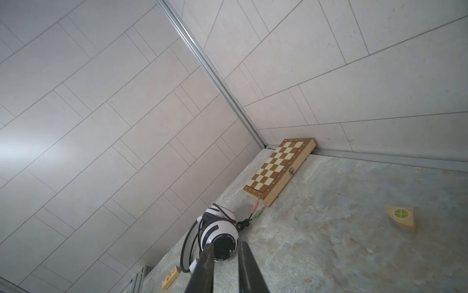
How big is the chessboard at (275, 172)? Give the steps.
True size ≈ 24.2 cm
Edges: (255, 198), (304, 138)
Size in the image = √((304 − 255)² + (198 − 138)²) = 77 px
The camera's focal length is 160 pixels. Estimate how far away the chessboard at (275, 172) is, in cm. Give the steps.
Distance = focal length × true size / size in the image = 160 × 24.2 / 77 = 50.3 cm
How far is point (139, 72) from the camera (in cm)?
63.1
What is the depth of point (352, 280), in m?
0.240
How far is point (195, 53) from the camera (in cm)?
66.7
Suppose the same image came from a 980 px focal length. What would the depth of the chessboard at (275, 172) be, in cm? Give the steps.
Distance = focal length × true size / size in the image = 980 × 24.2 / 77 = 308.0 cm
